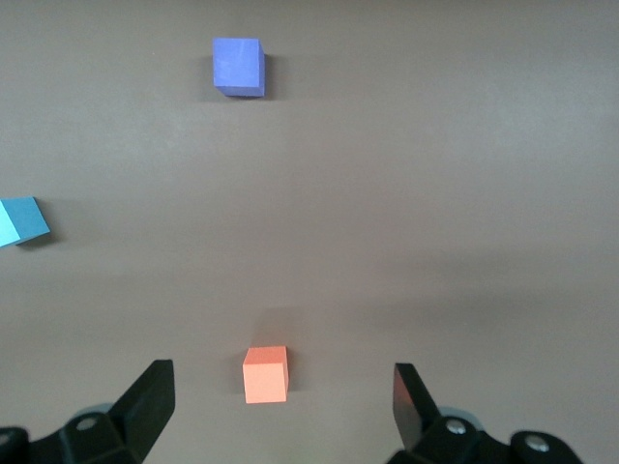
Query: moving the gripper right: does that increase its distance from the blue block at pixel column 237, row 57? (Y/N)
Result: Y
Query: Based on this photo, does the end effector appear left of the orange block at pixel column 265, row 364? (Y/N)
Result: N
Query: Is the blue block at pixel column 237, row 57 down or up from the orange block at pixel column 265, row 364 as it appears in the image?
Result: up
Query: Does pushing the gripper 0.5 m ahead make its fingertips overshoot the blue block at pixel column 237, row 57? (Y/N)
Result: Y
